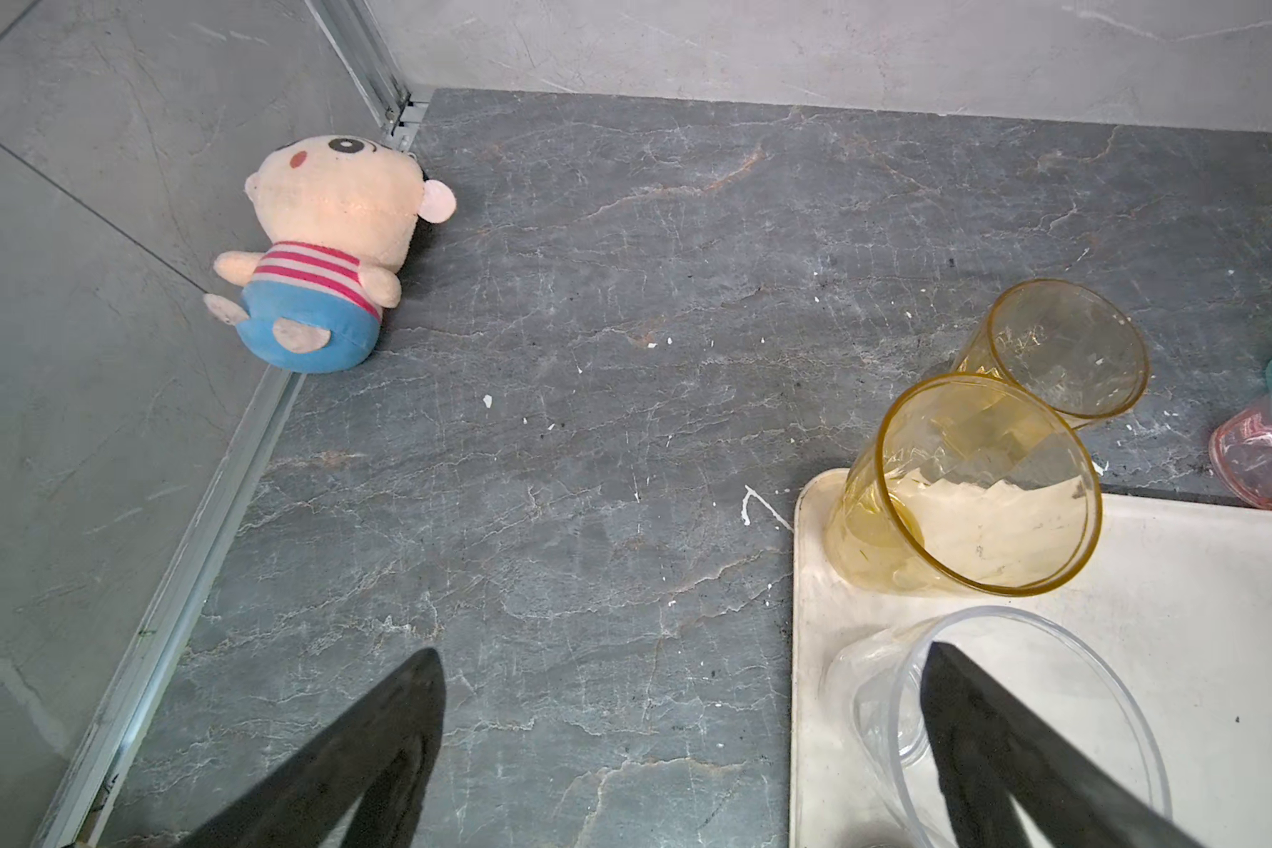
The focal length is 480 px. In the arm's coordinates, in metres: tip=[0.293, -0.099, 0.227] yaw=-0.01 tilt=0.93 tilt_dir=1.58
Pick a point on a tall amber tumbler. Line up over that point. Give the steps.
Tall amber tumbler: pixel (1063, 346)
Spot straight below the gripper: (688, 670)
Offset right in the picture ≈ 0.231 m
Offset up in the picture ≈ 0.162 m
Picture right, in the arm's axes = (cos(yaw), sin(yaw)) = (cos(-0.01), sin(-0.01)) = (1.000, -0.010)
Picture up, in the arm's axes = (-sin(yaw), cos(yaw)) = (0.010, 1.000)
Move = offset right · picture right + offset up · picture up = 0.231 · (1.000, -0.010) + 0.162 · (0.010, 1.000) = (0.233, 0.160) m
New position = tip + move = (0.293, -0.099) + (0.233, 0.160) = (0.526, 0.061) m
Length of the move = √(0.233² + 0.160²) = 0.283 m
Lined up before moving (within 0.02 m)? 0.283 ≥ 0.02, so no
